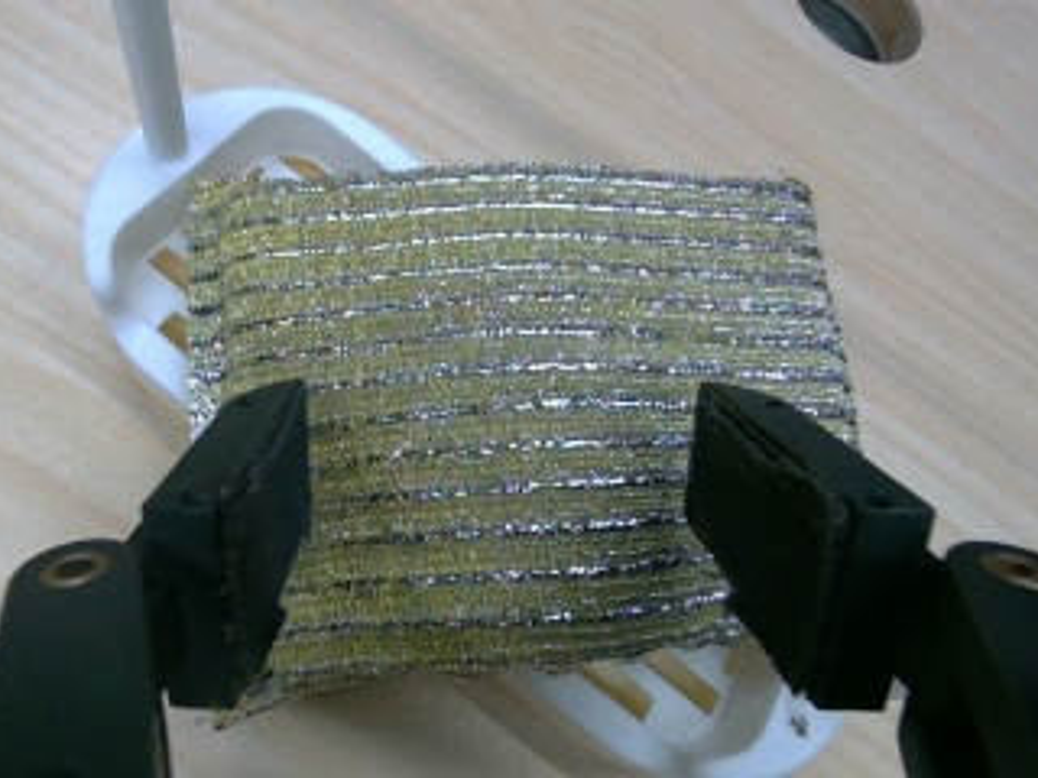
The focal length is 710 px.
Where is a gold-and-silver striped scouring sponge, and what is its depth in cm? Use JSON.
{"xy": [501, 306], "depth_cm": 10.8}
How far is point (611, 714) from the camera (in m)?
0.123
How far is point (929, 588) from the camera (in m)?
0.066
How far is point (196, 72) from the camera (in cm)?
16.8
